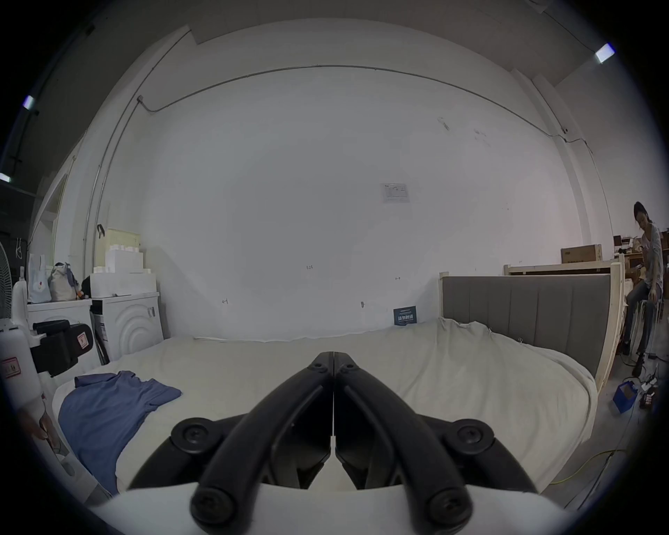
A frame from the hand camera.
Query: How far back from the lens is pixel (438, 108)?
Result: 148 centimeters
Query: What's the range from the camera to pixel (367, 327)?
Result: 133 centimeters
Query: Depth to pixel (427, 162), please.
Result: 143 centimeters
Query: distance pixel (257, 226) and pixel (366, 140)
Result: 111 centimeters
Query: How far does pixel (321, 334) lie from the point of view of this shot?
Result: 131 centimeters
Query: Pixel (452, 137) is how far from the camera?
Result: 147 centimeters
